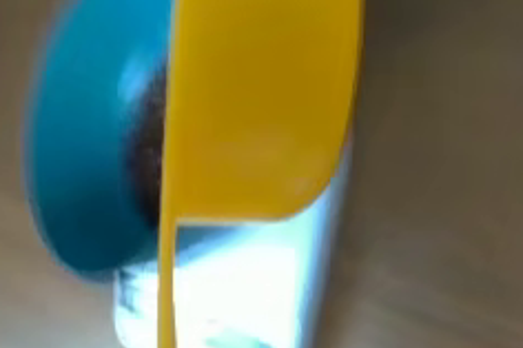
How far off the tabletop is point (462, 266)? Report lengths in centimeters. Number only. 0.0
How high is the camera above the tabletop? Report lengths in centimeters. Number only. 31.5
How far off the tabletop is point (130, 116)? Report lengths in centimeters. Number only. 4.3
